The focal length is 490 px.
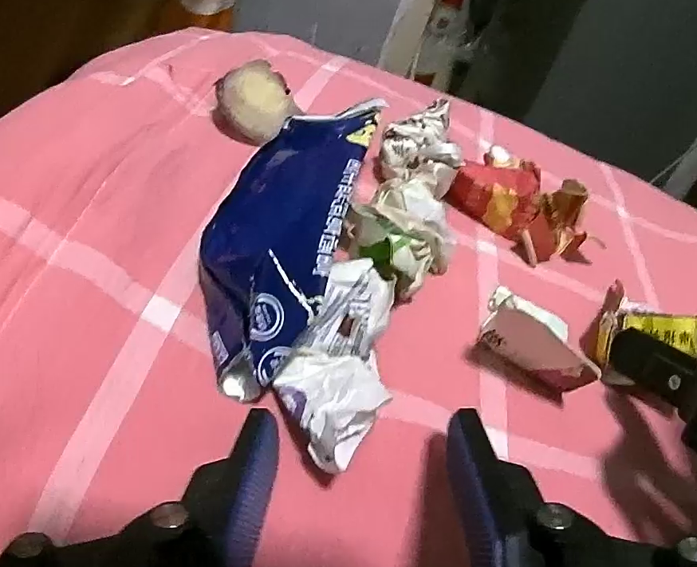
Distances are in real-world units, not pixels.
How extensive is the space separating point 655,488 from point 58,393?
0.630ft

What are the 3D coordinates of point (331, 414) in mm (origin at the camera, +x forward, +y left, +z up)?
(115, 4, -31)

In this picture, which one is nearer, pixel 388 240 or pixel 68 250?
pixel 68 250

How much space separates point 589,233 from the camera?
260 mm

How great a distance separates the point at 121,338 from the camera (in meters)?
0.122

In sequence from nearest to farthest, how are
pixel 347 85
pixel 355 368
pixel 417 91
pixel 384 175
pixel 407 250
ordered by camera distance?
pixel 355 368
pixel 407 250
pixel 384 175
pixel 347 85
pixel 417 91

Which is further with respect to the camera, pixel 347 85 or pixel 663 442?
pixel 347 85

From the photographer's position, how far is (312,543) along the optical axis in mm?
105

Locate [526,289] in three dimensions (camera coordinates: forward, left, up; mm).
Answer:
(203, -77, -2)

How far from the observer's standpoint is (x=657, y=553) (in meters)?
0.062

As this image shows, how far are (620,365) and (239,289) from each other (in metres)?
0.141

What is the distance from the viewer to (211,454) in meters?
0.113

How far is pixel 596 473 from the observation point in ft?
0.457

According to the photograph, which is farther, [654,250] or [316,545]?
[654,250]

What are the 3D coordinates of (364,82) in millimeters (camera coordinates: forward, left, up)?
(277, -9, 121)

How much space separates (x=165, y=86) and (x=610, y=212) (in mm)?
273

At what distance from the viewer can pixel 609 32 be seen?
0.848 m

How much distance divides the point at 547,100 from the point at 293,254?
3.454ft

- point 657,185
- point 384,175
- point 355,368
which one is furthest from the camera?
point 657,185

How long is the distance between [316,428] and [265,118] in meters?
0.137

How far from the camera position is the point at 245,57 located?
247 millimetres

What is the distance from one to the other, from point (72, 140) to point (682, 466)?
262 millimetres

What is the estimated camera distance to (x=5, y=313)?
0.109 metres
